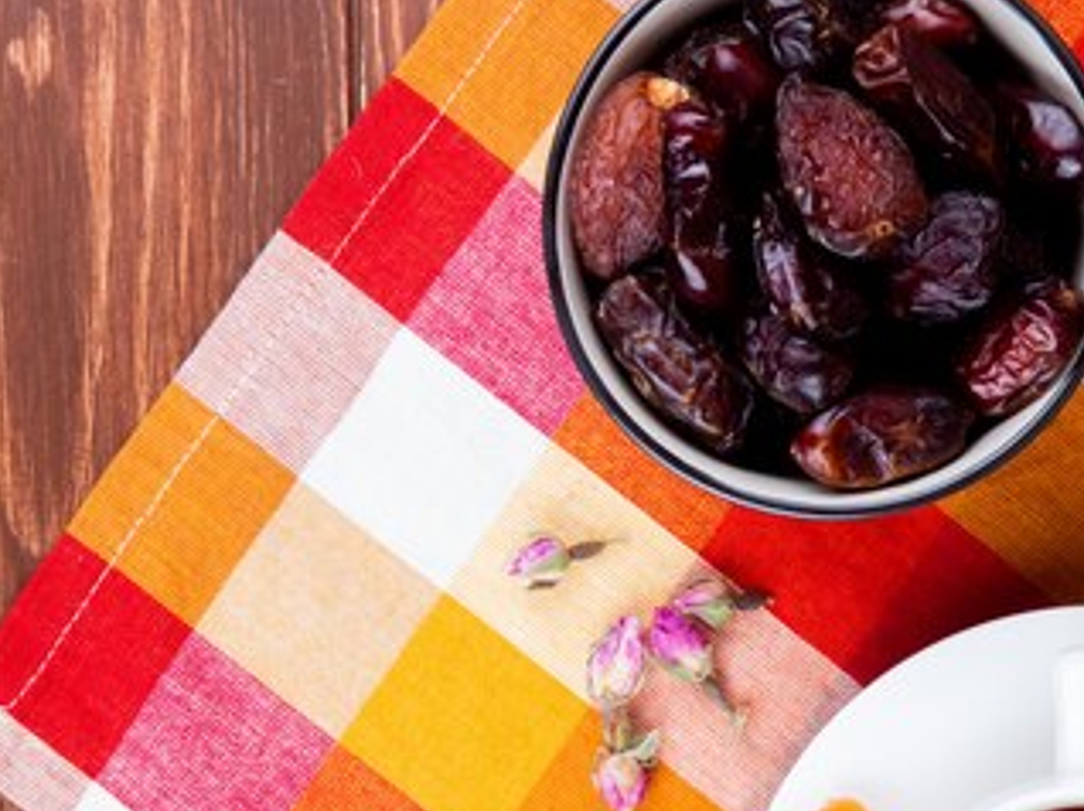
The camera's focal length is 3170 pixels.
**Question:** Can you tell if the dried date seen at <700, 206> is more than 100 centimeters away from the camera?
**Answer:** No.

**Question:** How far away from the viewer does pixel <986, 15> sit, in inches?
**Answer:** 24.6 inches.

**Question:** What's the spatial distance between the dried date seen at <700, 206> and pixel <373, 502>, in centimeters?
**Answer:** 12.5 centimeters.

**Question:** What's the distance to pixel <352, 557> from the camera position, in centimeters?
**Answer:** 70.1 centimeters.

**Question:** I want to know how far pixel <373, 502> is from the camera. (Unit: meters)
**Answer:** 0.700 meters.

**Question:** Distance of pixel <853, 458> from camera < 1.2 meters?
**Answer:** Yes.

